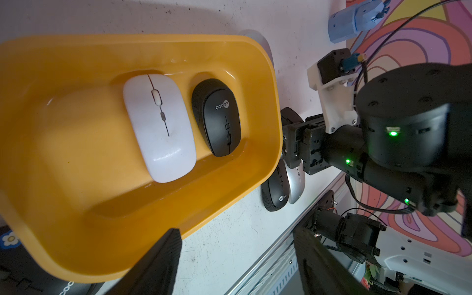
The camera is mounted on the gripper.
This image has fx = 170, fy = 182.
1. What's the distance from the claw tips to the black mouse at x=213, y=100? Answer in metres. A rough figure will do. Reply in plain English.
The separation between the fingertips and the black mouse at x=213, y=100 measures 0.15 m.
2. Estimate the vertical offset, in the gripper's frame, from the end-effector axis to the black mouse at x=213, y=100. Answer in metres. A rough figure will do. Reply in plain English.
The gripper's vertical error to the black mouse at x=213, y=100, expressed in its own frame, is 0.04 m up.
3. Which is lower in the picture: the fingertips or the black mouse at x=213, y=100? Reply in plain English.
In the picture, the fingertips appear lower than the black mouse at x=213, y=100.
